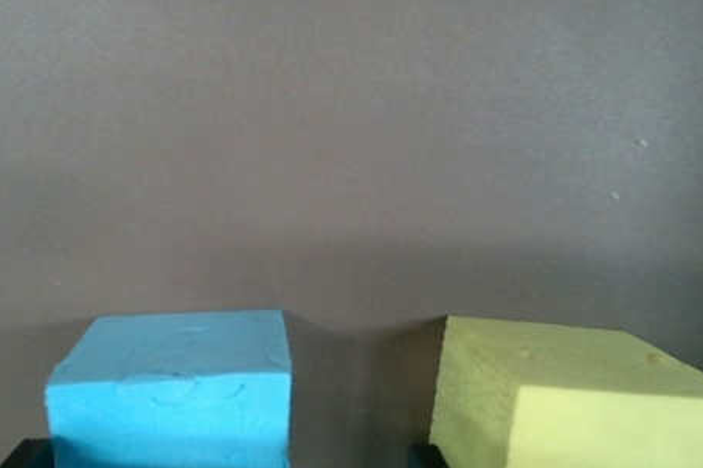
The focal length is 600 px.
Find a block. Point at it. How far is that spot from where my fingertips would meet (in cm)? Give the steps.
Where the fingertips would meet: at (235, 456), depth: about 16.4 cm
Block: at (169, 405), depth: about 14.7 cm
Ahead = object depth - fingertip depth = 14.7 - 16.4 = -1.7 cm
Right of the fingertips: about -1.5 cm
Down from the fingertips: about -1.9 cm
Distance = sqrt(ahead^2 + right^2 + down^2) = sqrt((-1.7)^2 + (-1.5)^2 + (-1.9)^2) = 3.0 cm
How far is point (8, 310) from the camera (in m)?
0.198
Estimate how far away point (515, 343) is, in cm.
18.3
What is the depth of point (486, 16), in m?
0.189
